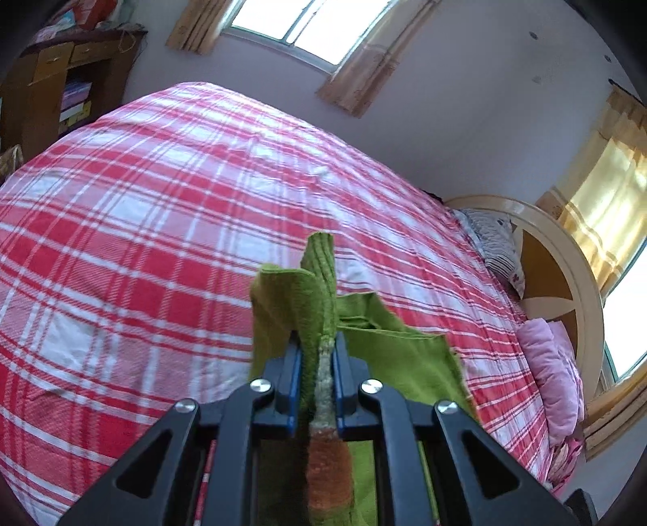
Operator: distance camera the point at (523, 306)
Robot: 1049mm
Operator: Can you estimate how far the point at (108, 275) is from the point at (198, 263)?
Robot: 99mm
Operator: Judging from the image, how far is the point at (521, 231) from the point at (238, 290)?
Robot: 1696mm
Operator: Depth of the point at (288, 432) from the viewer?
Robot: 66mm
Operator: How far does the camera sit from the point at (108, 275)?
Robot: 167mm
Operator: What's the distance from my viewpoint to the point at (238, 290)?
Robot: 251mm
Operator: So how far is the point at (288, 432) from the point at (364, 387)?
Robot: 30mm
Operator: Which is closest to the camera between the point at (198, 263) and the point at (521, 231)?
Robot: the point at (198, 263)
